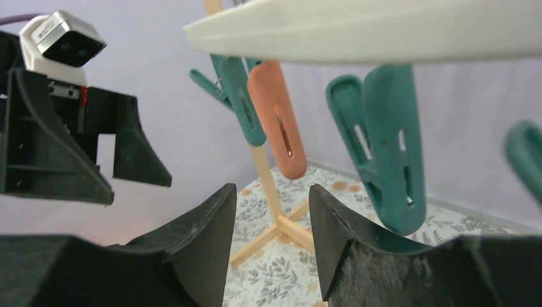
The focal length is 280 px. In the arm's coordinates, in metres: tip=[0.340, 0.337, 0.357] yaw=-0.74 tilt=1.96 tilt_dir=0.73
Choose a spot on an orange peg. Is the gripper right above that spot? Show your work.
Orange peg: at (278, 121)
Where the gripper would land: below the picture
Offset right in the picture ≈ 0.011 m
Offset up in the picture ≈ 0.019 m
Picture right, in the arm's axes = (cos(yaw), sin(yaw)) = (cos(-0.74), sin(-0.74)) = (0.738, -0.674)
Picture up, in the arm's axes = (-sin(yaw), cos(yaw)) = (0.674, 0.738)
Move = offset right × picture right + offset up × picture up = 0.011 × (0.738, -0.674) + 0.019 × (0.674, 0.738) = (0.021, 0.007) m
New position = tip + move = (0.340, 0.337) + (0.021, 0.007) = (0.361, 0.344) m
Length of the move = √(0.021² + 0.007²) = 0.022 m
Lined up (within 0.02 m)? 0.022 ≥ 0.02, so no
